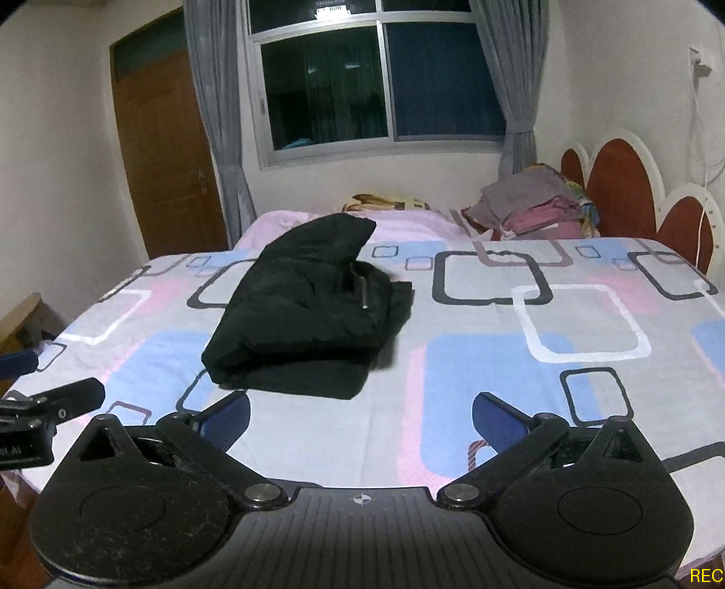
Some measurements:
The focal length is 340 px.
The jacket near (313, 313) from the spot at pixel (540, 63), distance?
2.25 m
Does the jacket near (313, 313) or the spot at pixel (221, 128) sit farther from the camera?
The spot at pixel (221, 128)
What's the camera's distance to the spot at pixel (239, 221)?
2.09 m
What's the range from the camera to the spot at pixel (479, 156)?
1.92 m
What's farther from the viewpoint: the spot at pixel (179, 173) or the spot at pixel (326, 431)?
The spot at pixel (179, 173)
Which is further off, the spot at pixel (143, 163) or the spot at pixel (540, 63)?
The spot at pixel (143, 163)
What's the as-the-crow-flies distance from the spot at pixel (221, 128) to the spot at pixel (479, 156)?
1.67 m
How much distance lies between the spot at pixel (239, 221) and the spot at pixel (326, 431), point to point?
2.05 m
